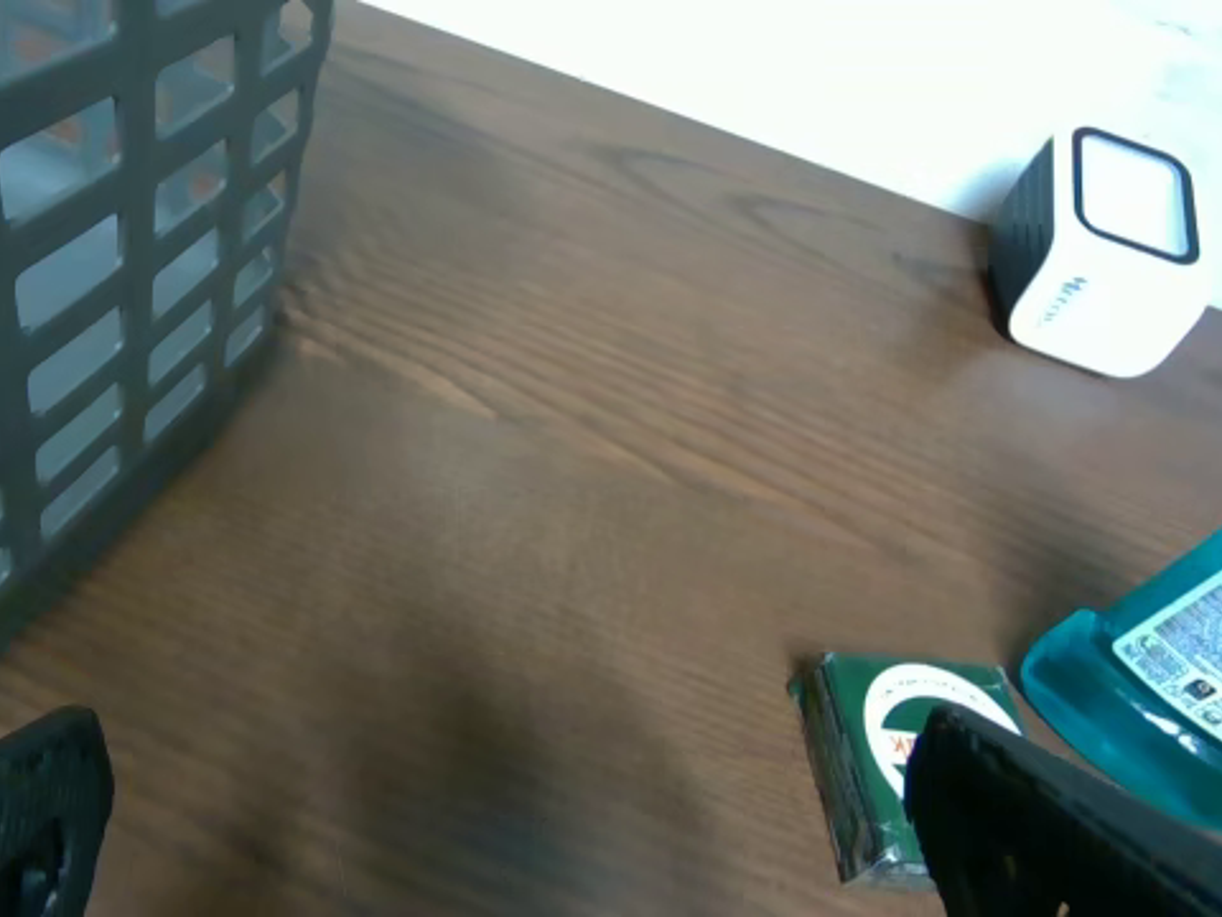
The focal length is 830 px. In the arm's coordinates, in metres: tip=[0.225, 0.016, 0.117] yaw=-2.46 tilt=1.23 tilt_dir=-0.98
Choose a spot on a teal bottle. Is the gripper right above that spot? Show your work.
Teal bottle: pixel (1169, 678)
Going straight down, the gripper lands: below the picture
Error right in the picture ≈ 0.230 m
Error up in the picture ≈ 0.084 m
Picture right, in the arm's axes = (cos(yaw), sin(yaw)) = (cos(-2.46), sin(-2.46)) = (-0.777, -0.630)
Picture up, in the arm's axes = (-sin(yaw), cos(yaw)) = (0.630, -0.777)
Move = error right × picture right + error up × picture up = 0.230 × (-0.777, -0.630) + 0.084 × (0.630, -0.777) = (-0.126, -0.210) m
New position = tip + move = (0.225, 0.016) + (-0.126, -0.210) = (0.099, -0.194) m
Length of the move = √((-0.126)² + (-0.210)²) = 0.245 m
Lined up (within 0.02 m)? 0.245 ≥ 0.02, so no
